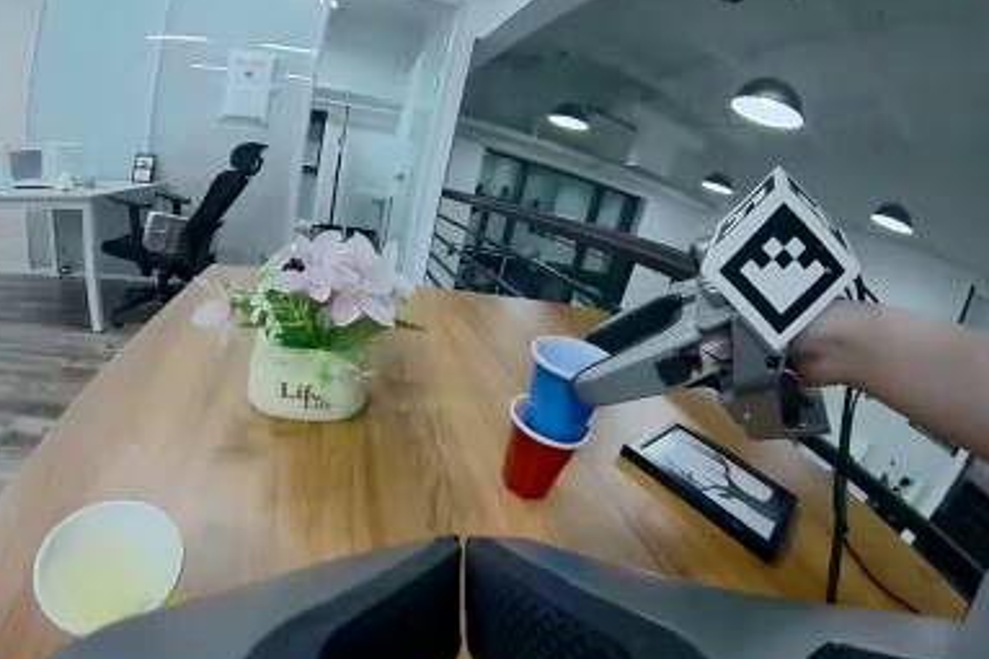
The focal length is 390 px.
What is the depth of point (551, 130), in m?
4.951
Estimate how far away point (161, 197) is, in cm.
208.8
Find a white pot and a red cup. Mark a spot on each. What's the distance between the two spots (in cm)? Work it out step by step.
White pot: pixel (290, 383), depth ≈ 35.6 cm
Red cup: pixel (538, 461), depth ≈ 32.6 cm
Difference across the image ≈ 23.9 cm
Depth difference = 35.6 − 32.6 = 3.0 cm
Straight-line distance = √(difference across the image² + depth difference²) = √(23.9² + 3.0²) = 24.1 cm
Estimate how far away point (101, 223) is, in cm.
182.1
